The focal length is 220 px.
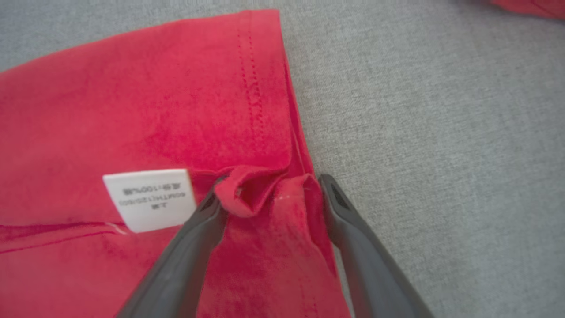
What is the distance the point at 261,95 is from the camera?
0.10 meters

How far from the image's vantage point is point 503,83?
4.13 inches

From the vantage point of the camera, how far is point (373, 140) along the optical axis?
10.3 centimetres

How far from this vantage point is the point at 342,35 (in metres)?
0.11

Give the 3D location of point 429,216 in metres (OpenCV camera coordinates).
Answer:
(0.068, 0.019, 0.099)

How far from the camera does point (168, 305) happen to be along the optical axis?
0.180 feet

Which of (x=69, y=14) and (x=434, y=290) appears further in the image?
(x=69, y=14)

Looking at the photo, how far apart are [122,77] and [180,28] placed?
37 millimetres

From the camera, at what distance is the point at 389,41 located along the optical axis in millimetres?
110

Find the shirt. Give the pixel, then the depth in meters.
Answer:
(154, 110), 0.103 meters

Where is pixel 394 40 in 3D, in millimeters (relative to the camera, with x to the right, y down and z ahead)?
(58, -70, 110)

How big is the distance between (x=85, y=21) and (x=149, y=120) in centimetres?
8.6

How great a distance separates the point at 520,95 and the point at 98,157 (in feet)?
0.69

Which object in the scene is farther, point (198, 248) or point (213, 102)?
point (213, 102)

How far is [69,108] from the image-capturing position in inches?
4.08

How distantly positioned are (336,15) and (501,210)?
0.416 ft

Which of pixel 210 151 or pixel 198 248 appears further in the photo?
pixel 210 151

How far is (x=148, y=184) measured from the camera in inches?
2.99
